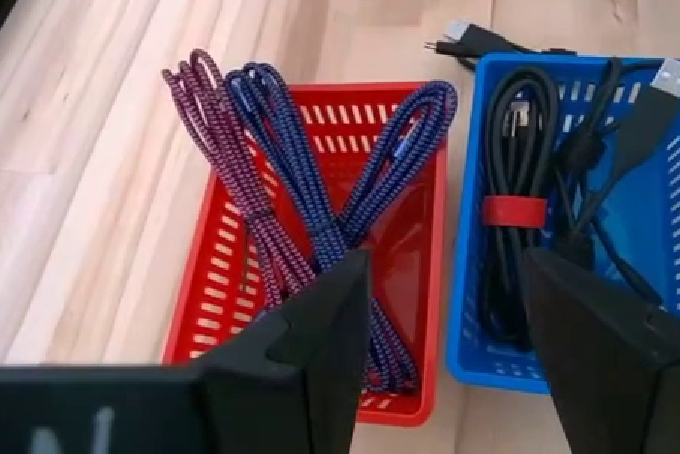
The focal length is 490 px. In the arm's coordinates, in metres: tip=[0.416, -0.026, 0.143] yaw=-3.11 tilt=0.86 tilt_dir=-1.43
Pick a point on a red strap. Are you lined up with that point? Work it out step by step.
Red strap: at (511, 212)
Spot straight below the gripper: (464, 349)
Error right in the image ≈ 0.024 m
Error up in the image ≈ 0.058 m
Image right, in the arm's axes = (cos(yaw), sin(yaw)) = (cos(-3.11), sin(-3.11)) = (-1.000, -0.032)
Image up, in the arm's axes = (-sin(yaw), cos(yaw)) = (0.032, -1.000)
Move = error right × image right + error up × image up = 0.024 × (-1.000, -0.032) + 0.058 × (0.032, -1.000) = (-0.022, -0.059) m
New position = tip + move = (0.416, -0.026) + (-0.022, -0.059) = (0.394, -0.085) m
Length of the move = √((-0.022)² + (-0.059)²) = 0.063 m
Lined up (within 0.02 m)? 0.063 ≥ 0.02, so no
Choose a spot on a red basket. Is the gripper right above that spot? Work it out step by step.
Red basket: at (345, 110)
Spot straight below the gripper: (464, 349)
Error right in the image ≈ -0.055 m
Error up in the image ≈ 0.123 m
Image right, in the arm's axes = (cos(yaw), sin(yaw)) = (cos(-3.11), sin(-3.11)) = (-1.000, -0.032)
Image up, in the arm's axes = (-sin(yaw), cos(yaw)) = (0.032, -1.000)
Move = error right × image right + error up × image up = -0.055 × (-1.000, -0.032) + 0.123 × (0.032, -1.000) = (0.059, -0.121) m
New position = tip + move = (0.416, -0.026) + (0.059, -0.121) = (0.475, -0.147) m
Length of the move = √(0.059² + (-0.121)²) = 0.135 m
Lined up (within 0.02 m)? 0.135 ≥ 0.02, so no
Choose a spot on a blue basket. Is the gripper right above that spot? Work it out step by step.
Blue basket: at (674, 213)
Spot straight below the gripper: (464, 349)
Error right in the image ≈ 0.107 m
Error up in the image ≈ 0.070 m
Image right, in the arm's axes = (cos(yaw), sin(yaw)) = (cos(-3.11), sin(-3.11)) = (-1.000, -0.032)
Image up, in the arm's axes = (-sin(yaw), cos(yaw)) = (0.032, -1.000)
Move = error right × image right + error up × image up = 0.107 × (-1.000, -0.032) + 0.070 × (0.032, -1.000) = (-0.105, -0.073) m
New position = tip + move = (0.416, -0.026) + (-0.105, -0.073) = (0.311, -0.099) m
Length of the move = √((-0.105)² + (-0.073)²) = 0.128 m
Lined up (within 0.02 m)? 0.128 ≥ 0.02, so no
